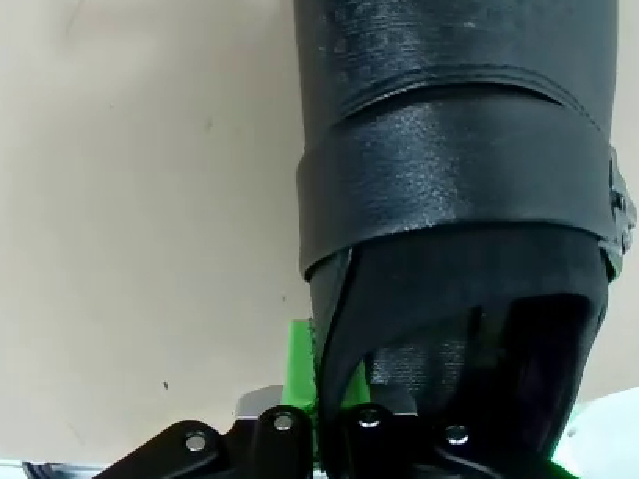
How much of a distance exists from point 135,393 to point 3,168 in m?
0.10

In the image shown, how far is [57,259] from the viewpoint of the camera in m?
0.18

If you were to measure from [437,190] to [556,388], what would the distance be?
58 mm

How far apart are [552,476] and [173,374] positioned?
0.525 feet

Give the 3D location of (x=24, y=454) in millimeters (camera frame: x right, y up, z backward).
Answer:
(-140, -106, -233)

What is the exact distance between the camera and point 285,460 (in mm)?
98

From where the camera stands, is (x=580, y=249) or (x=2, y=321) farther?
(x=2, y=321)

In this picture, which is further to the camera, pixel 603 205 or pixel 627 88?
pixel 627 88

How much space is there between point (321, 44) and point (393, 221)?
40mm

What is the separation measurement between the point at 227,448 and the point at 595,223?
0.08 meters

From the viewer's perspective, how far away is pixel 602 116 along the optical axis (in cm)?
11.3

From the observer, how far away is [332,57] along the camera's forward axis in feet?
0.35

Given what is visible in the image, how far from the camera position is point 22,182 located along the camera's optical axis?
6.65 inches

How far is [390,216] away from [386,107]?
0.066 feet

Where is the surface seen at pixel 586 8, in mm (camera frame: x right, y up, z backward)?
(59, 49, -107)

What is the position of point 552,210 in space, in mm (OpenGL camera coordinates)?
(41, 5, -93)

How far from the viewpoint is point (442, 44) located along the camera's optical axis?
0.319ft

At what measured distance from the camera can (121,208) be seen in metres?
0.18

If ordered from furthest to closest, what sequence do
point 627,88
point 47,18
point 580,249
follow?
point 627,88, point 47,18, point 580,249

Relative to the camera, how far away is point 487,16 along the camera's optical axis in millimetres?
97

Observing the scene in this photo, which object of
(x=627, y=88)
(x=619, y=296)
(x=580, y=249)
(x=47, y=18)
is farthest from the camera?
(x=619, y=296)

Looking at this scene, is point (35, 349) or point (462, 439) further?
point (35, 349)

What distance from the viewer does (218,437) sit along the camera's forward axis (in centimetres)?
10.5
